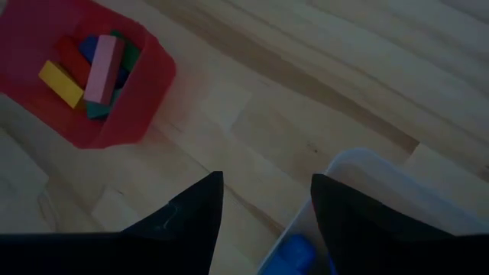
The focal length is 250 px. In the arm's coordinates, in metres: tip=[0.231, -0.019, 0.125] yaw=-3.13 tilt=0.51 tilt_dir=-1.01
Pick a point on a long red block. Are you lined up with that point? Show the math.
Long red block: at (75, 64)
Where the gripper would land: (297, 167)
Offset right in the picture ≈ -0.263 m
Offset up in the picture ≈ 0.122 m
Picture right, in the arm's axes = (cos(yaw), sin(yaw)) = (cos(-3.13), sin(-3.13)) = (-1.000, -0.012)
Picture up, in the arm's axes = (-sin(yaw), cos(yaw)) = (0.012, -1.000)
Move = offset right · picture right + offset up · picture up = -0.263 · (-1.000, -0.012) + 0.122 · (0.012, -1.000) = (0.264, -0.119) m
Goal = tip + move = (0.231, -0.019) + (0.264, -0.119) = (0.495, -0.138) m
Length of the move = √(0.264² + (-0.119)²) = 0.290 m
Lined up (within 0.02 m)? 0.290 ≥ 0.02, so no
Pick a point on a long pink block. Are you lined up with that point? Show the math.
Long pink block: at (109, 50)
Where the gripper would land: (297, 167)
Offset right in the picture ≈ -0.198 m
Offset up in the picture ≈ 0.126 m
Picture right, in the arm's axes = (cos(yaw), sin(yaw)) = (cos(-3.13), sin(-3.13)) = (-1.000, -0.012)
Picture up, in the arm's axes = (-sin(yaw), cos(yaw)) = (0.012, -1.000)
Move = offset right · picture right + offset up · picture up = -0.198 · (-1.000, -0.012) + 0.126 · (0.012, -1.000) = (0.200, -0.124) m
Goal = tip + move = (0.231, -0.019) + (0.200, -0.124) = (0.431, -0.143) m
Length of the move = √(0.200² + (-0.124)²) = 0.235 m
Lined up (within 0.02 m)? 0.235 ≥ 0.02, so no
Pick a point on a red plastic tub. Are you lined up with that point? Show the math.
Red plastic tub: at (36, 20)
Where the gripper would land: (297, 167)
Offset right in the picture ≈ -0.292 m
Offset up in the picture ≈ 0.168 m
Picture right, in the arm's axes = (cos(yaw), sin(yaw)) = (cos(-3.13), sin(-3.13)) = (-1.000, -0.012)
Picture up, in the arm's axes = (-sin(yaw), cos(yaw)) = (0.012, -1.000)
Move = offset right · picture right + offset up · picture up = -0.292 · (-1.000, -0.012) + 0.168 · (0.012, -1.000) = (0.294, -0.164) m
Goal = tip + move = (0.231, -0.019) + (0.294, -0.164) = (0.525, -0.183) m
Length of the move = √(0.294² + (-0.164)²) = 0.337 m
Lined up (within 0.02 m)? 0.337 ≥ 0.02, so no
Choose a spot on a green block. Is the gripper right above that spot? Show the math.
Green block: at (131, 50)
Where the gripper would land: (297, 167)
Offset right in the picture ≈ -0.182 m
Offset up in the picture ≈ 0.130 m
Picture right, in the arm's axes = (cos(yaw), sin(yaw)) = (cos(-3.13), sin(-3.13)) = (-1.000, -0.012)
Picture up, in the arm's axes = (-sin(yaw), cos(yaw)) = (0.012, -1.000)
Move = offset right · picture right + offset up · picture up = -0.182 · (-1.000, -0.012) + 0.130 · (0.012, -1.000) = (0.184, -0.128) m
Goal = tip + move = (0.231, -0.019) + (0.184, -0.128) = (0.415, -0.147) m
Length of the move = √(0.184² + (-0.128)²) = 0.224 m
Lined up (within 0.02 m)? 0.224 ≥ 0.02, so no
